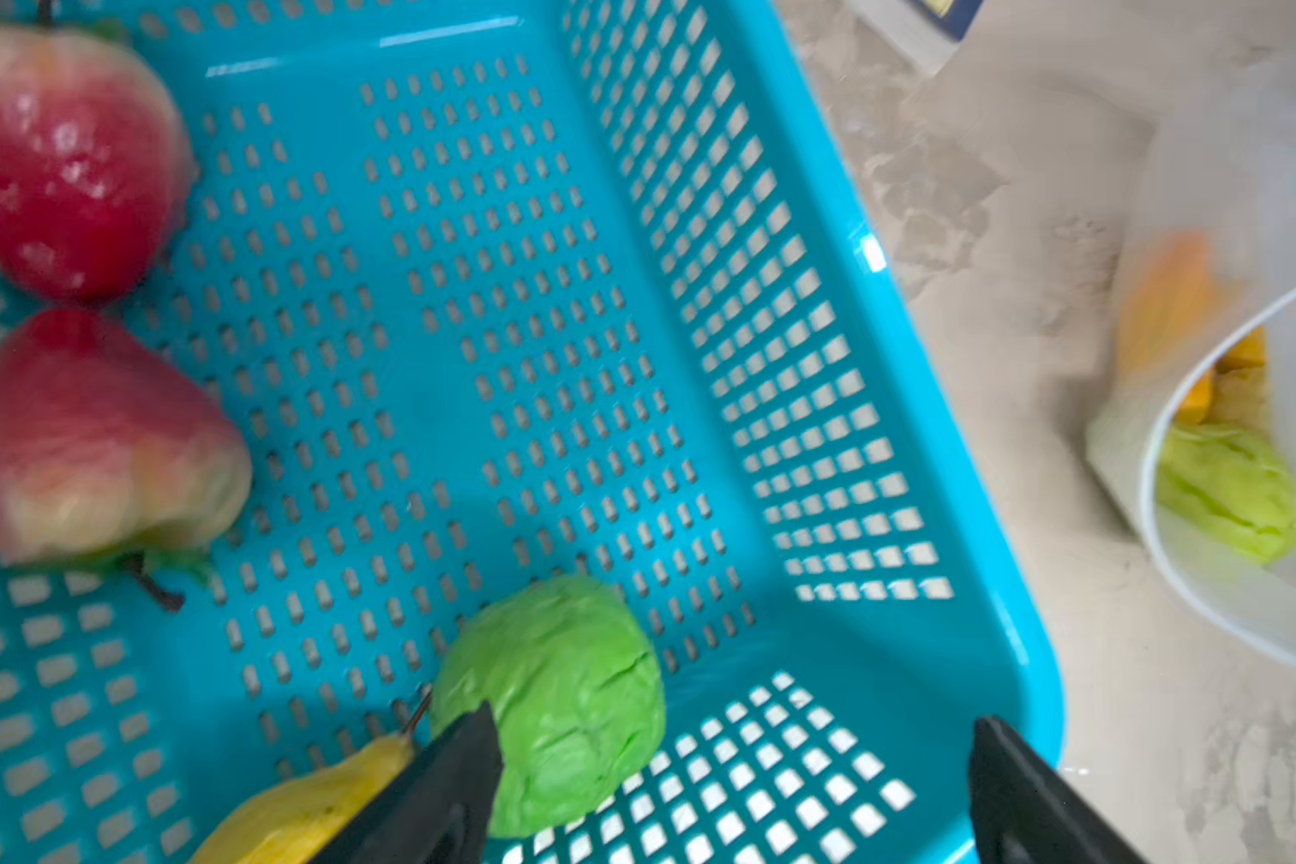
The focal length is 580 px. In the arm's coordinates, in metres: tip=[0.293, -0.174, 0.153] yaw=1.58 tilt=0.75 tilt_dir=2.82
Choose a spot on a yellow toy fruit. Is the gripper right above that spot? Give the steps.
Yellow toy fruit: at (280, 823)
Where the gripper would land: (643, 669)
Error right in the picture ≈ -0.093 m
Error up in the picture ≈ -0.034 m
Picture right, in the arm's axes = (cos(yaw), sin(yaw)) = (cos(1.58), sin(1.58)) = (-0.009, 1.000)
Picture up, in the arm's axes = (-sin(yaw), cos(yaw)) = (-1.000, -0.009)
Move = error right × picture right + error up × picture up = -0.093 × (-0.009, 1.000) + (-0.034) × (-1.000, -0.009) = (0.035, -0.093) m
Target = tip + move = (0.293, -0.174) + (0.035, -0.093) = (0.328, -0.267) m
Distance to move = √(0.035² + (-0.093)²) = 0.099 m
Lined up (within 0.02 m)? 0.099 ≥ 0.02, so no
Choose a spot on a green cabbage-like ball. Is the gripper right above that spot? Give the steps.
Green cabbage-like ball: at (565, 699)
Where the gripper would land: (643, 669)
Error right in the picture ≈ -0.023 m
Error up in the picture ≈ -0.005 m
Picture right, in the arm's axes = (cos(yaw), sin(yaw)) = (cos(1.58), sin(1.58)) = (-0.009, 1.000)
Picture up, in the arm's axes = (-sin(yaw), cos(yaw)) = (-1.000, -0.009)
Move = error right × picture right + error up × picture up = -0.023 × (-0.009, 1.000) + (-0.005) × (-1.000, -0.009) = (0.005, -0.023) m
Target = tip + move = (0.293, -0.174) + (0.005, -0.023) = (0.298, -0.197) m
Distance to move = √(0.005² + (-0.023)²) = 0.024 m
Lined up (within 0.02 m)? 0.024 ≥ 0.02, so no
